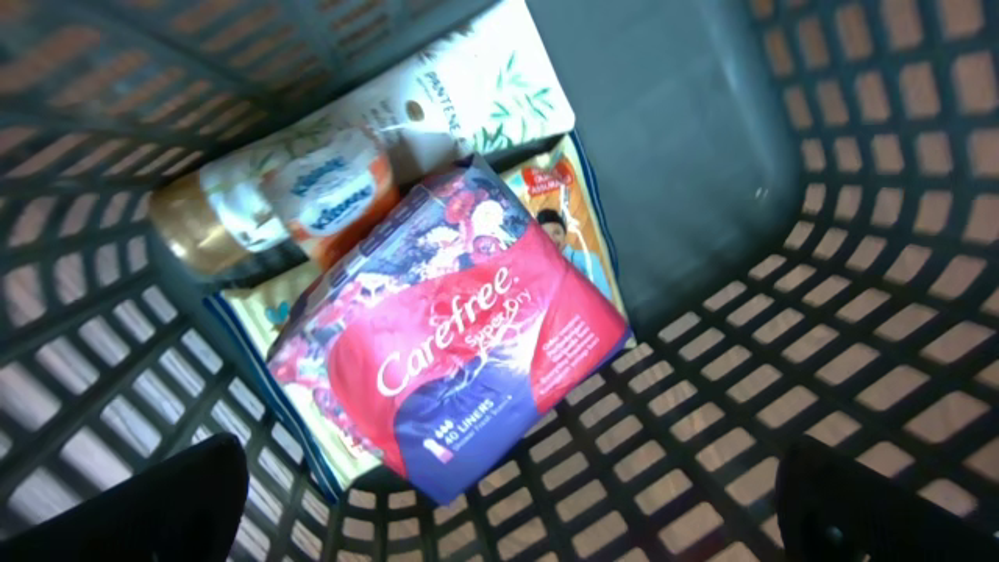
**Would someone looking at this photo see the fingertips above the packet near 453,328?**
no

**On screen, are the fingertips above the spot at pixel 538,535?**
yes

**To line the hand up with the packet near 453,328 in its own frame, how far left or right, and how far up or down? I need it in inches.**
0.8 in left, 1.7 in down

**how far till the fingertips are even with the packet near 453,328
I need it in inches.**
4.7 in

